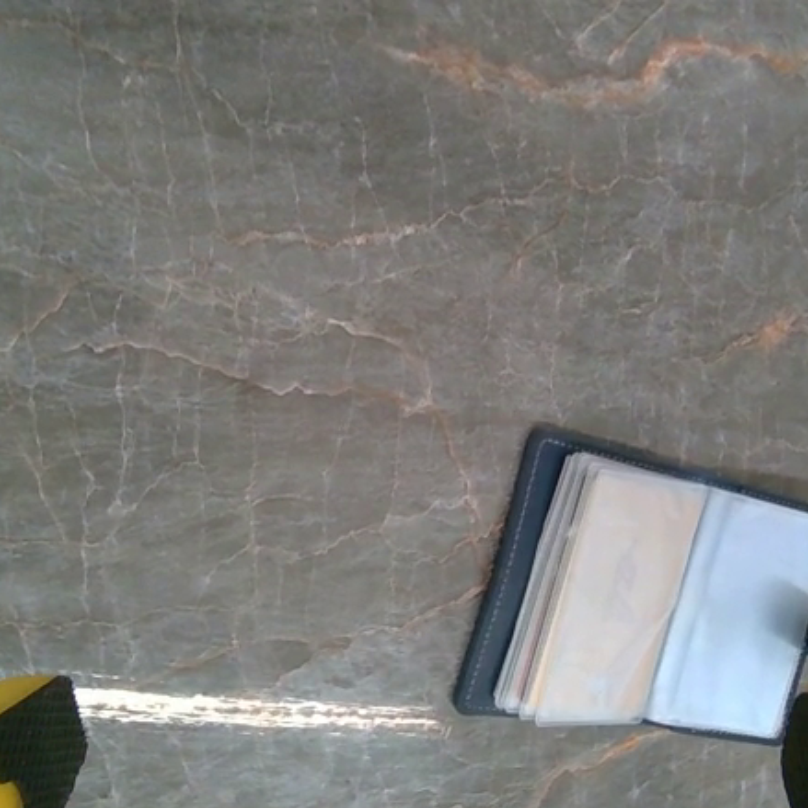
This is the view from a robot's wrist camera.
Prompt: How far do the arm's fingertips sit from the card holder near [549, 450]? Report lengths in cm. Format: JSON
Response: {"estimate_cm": 16.5}

